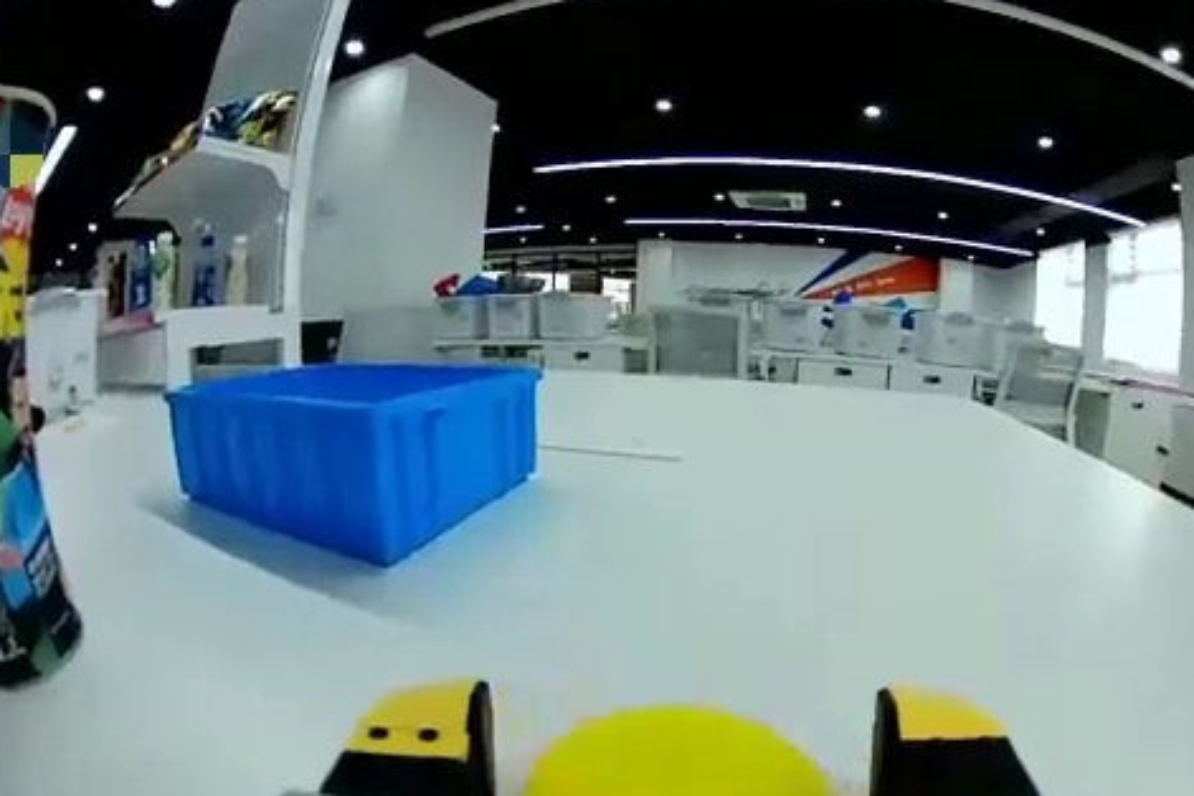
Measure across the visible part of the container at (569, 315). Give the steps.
Actual size ≈ 37.6 cm
Edge pixels: (538, 315), (609, 315)
Size in pixels = 609 − 538 = 71 px
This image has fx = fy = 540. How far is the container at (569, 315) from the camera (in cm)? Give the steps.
Distance from the camera = focal length × actual size / size in pixels = 540 × 37.6 / 71 = 286.0 cm
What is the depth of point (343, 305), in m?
2.593
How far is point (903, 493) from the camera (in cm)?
35.8
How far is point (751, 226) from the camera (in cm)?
525.9
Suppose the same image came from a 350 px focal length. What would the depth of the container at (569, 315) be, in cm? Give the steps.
Distance from the camera = focal length × actual size / size in pixels = 350 × 37.6 / 71 = 185.4 cm
